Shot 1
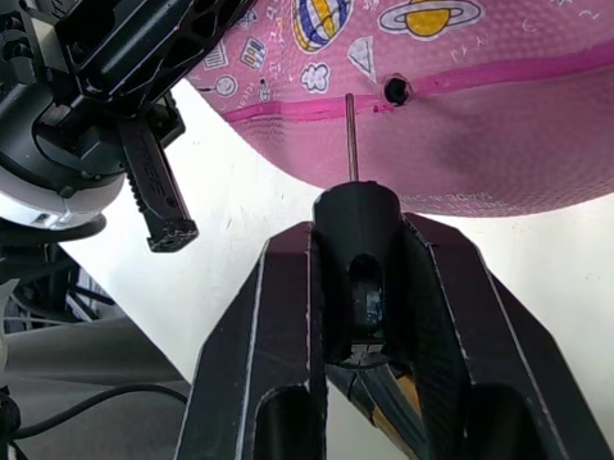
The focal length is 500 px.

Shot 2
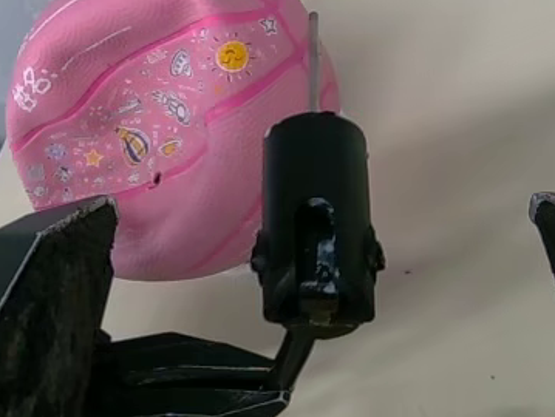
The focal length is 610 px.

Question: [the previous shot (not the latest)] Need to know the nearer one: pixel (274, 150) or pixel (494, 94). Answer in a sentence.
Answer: Pixel (494, 94) is closer to the camera.

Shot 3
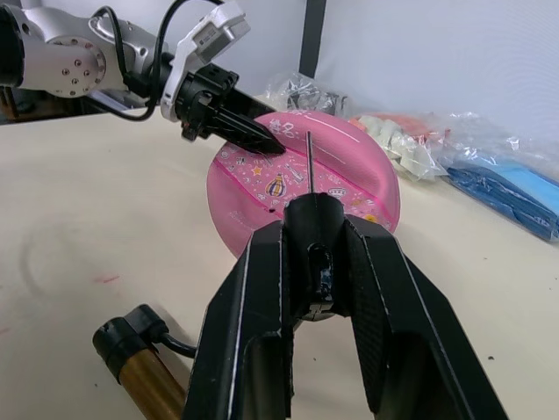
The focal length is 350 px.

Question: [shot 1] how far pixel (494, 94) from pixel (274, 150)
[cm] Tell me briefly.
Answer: About 7.2 cm, straight-line.

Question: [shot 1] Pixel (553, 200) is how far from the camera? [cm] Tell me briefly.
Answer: Looks like 12.2 cm.

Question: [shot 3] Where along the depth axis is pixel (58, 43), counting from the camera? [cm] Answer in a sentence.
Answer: It's roughly 27.1 cm from the lens.

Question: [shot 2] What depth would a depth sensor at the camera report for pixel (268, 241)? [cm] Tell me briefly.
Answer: Roughly 10.5 cm from the viewpoint.

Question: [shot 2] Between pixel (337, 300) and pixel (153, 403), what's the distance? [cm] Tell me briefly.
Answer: 8.3 cm

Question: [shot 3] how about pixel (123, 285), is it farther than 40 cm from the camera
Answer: No.

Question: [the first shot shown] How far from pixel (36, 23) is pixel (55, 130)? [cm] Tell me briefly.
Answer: Roughly 3.0 cm in a straight line.

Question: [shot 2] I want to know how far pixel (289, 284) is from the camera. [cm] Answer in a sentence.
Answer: It's about 10.0 cm away.

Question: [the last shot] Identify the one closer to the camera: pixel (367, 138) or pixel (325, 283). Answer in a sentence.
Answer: That's pixel (325, 283).

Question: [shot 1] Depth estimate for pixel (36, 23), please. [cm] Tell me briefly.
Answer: Somewhere near 13.6 cm.

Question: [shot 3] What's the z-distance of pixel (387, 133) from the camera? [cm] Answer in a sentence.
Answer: The depth is 56.7 cm.

